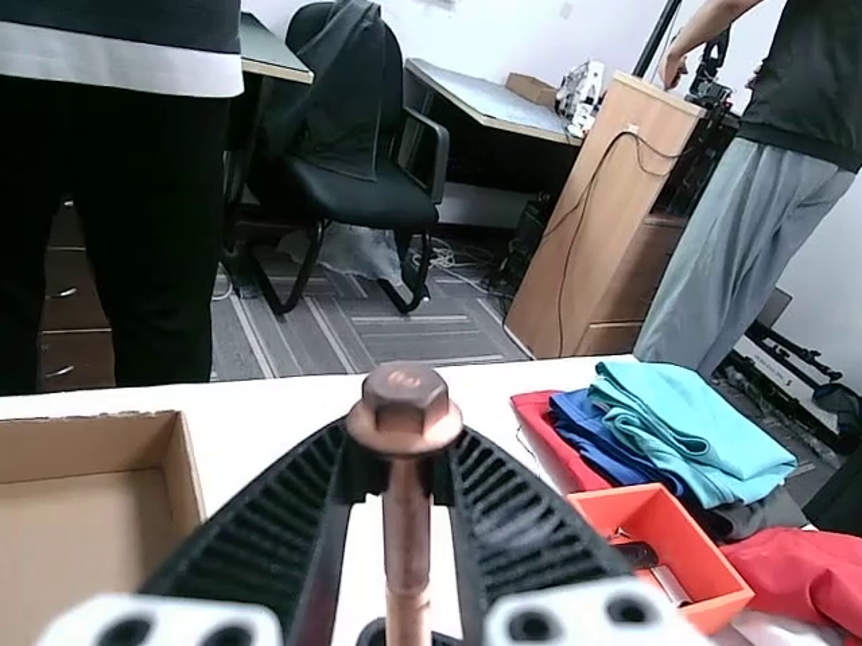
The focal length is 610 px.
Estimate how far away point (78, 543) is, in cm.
35.0
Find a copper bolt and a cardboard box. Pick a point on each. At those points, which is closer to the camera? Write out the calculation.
Copper bolt: pixel (406, 417), depth ≈ 11.7 cm
Cardboard box: pixel (531, 88), depth ≈ 216.2 cm
Compare the depths: 11.7 < 216.2
Closer to the camera: copper bolt
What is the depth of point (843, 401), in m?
2.084
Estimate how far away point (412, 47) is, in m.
2.002
